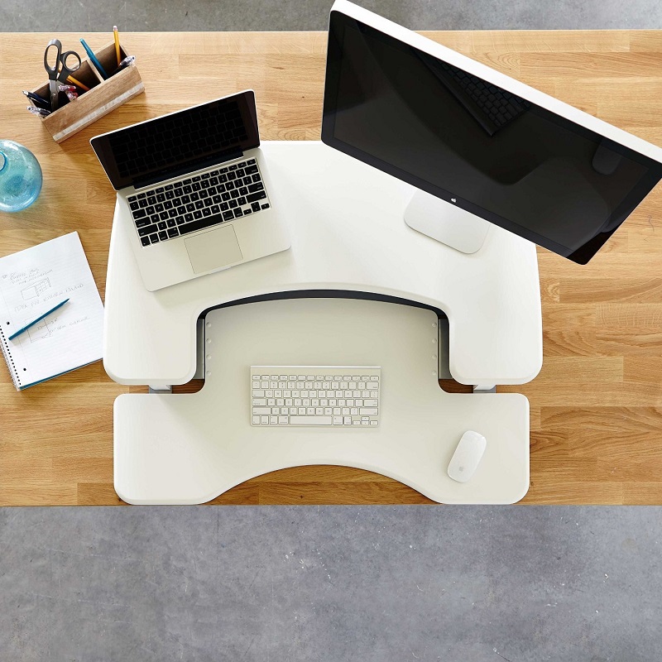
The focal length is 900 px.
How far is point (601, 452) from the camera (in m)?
2.00
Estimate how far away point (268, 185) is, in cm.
182.9
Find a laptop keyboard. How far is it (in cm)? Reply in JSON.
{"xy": [198, 202], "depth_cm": 181.1}
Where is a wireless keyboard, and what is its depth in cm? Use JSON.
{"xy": [314, 395], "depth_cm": 189.7}
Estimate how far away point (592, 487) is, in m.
1.99
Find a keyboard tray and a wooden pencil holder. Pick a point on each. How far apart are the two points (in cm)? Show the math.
Keyboard tray: pixel (319, 335), depth ~ 192.6 cm
Wooden pencil holder: pixel (95, 95), depth ~ 194.3 cm
Difference across the image ~ 70.7 cm
Depth difference = 194.3 - 192.6 = 1.7 cm
Straight-line distance = sqrt(difference across the image**2 + depth difference**2) = sqrt(70.7**2 + 1.7**2) = 70.7 cm
